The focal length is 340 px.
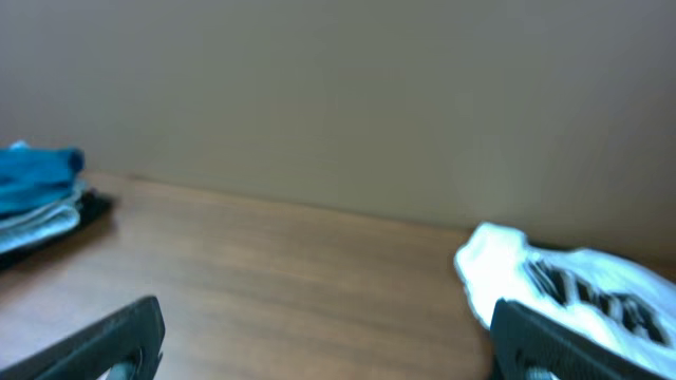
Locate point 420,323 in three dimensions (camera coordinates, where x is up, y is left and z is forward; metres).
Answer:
(-0.172, -0.110, 0.436)

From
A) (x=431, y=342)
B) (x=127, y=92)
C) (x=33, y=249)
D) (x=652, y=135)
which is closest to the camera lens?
(x=431, y=342)

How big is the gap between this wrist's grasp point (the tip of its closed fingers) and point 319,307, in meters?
0.378

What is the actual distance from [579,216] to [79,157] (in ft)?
2.761

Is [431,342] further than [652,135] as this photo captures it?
No

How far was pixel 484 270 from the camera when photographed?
1.612 feet

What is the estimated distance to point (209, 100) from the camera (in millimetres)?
581

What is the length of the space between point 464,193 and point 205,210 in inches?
18.04

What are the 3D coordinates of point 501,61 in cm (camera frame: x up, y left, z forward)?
(16.6, -21.8, 44.6)

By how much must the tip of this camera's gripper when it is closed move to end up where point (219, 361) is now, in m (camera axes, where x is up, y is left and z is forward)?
(-0.161, 0.131, 0.290)

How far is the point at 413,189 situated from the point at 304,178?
0.634 feet

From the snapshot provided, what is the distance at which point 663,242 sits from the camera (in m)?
0.534

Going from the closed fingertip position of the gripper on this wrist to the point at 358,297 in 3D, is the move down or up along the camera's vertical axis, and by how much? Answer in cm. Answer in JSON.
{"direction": "down", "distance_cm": 11.4}

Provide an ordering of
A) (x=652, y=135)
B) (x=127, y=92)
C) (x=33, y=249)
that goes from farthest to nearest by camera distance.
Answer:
(x=127, y=92) > (x=33, y=249) > (x=652, y=135)

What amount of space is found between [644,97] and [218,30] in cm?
58.7

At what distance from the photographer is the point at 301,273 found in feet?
1.651

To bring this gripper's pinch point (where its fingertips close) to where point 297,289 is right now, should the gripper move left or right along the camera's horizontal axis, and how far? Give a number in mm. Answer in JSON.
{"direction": "left", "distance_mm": 52}

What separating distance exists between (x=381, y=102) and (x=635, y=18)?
0.309 metres

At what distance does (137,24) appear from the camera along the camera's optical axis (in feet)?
1.757

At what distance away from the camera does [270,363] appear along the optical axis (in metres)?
0.385

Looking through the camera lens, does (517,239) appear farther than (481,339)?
Yes

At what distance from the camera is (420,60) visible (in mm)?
468

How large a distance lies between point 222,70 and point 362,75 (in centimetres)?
22.6

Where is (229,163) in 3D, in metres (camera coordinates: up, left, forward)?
(0.048, 0.197, 0.643)

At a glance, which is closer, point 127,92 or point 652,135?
point 652,135

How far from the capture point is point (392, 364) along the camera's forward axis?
1.273 ft

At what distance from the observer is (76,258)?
51.6 cm
